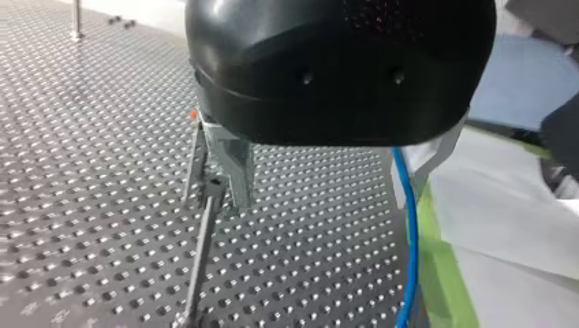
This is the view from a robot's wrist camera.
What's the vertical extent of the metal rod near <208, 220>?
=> I'd say 0.104 m.
